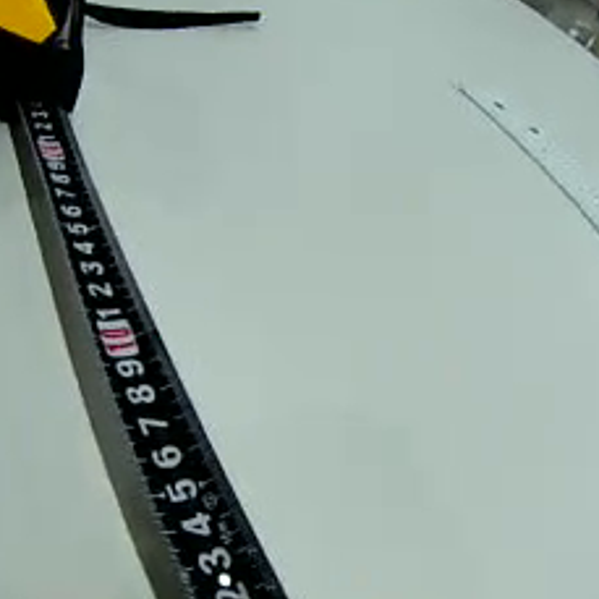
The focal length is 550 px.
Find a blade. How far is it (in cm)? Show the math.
Position in the image: (129, 370)
Endpoints: (91, 419), (179, 379)
Span in pixels = sqrt((179 - 91)^2 + (419 - 379)^2) = 97 px
True span ≈ 2.7 cm
Distance = focal length * true span / span in pixels = 550 * 2.7 / 97 = 15.3 cm
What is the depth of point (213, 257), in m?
0.199
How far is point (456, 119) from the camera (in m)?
0.332
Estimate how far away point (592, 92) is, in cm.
53.9
